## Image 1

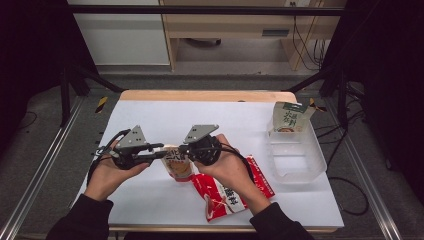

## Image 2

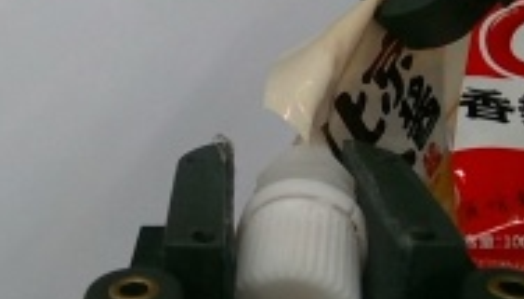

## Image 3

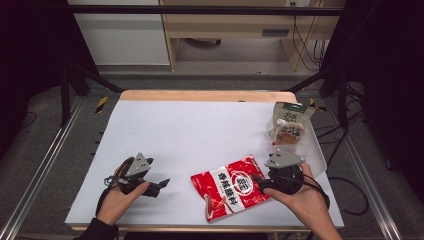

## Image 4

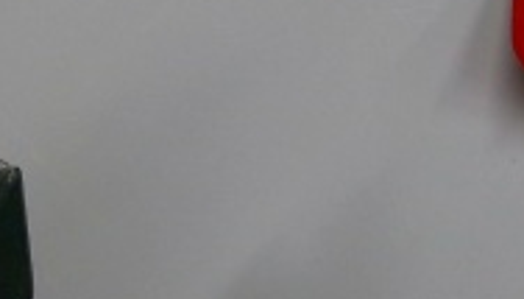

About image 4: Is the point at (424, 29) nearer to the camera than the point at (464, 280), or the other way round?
The point at (464, 280)

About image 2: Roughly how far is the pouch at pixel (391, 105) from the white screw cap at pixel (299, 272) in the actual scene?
2.8 in

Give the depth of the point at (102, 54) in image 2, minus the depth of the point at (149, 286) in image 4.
7.9 in

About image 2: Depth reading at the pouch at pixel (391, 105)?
5.6 in

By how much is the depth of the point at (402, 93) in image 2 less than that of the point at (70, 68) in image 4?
2.1 in

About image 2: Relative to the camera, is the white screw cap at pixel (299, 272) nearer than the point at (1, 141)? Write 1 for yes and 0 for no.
1

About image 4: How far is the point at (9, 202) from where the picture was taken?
3.3 in

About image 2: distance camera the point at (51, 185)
11.8 in

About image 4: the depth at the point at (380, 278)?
6.0 in

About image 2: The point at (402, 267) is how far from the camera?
3.0 in

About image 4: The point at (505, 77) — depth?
7.4 in

